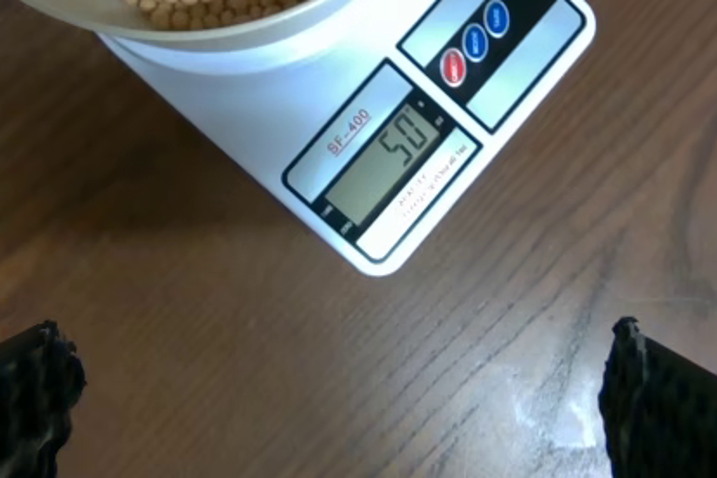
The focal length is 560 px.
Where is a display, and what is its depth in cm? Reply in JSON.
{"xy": [407, 137], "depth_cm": 23.8}
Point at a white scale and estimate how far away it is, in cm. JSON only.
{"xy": [366, 130], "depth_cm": 23.7}
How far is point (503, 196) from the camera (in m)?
0.253
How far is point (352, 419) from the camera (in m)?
0.242
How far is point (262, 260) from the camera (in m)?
0.249
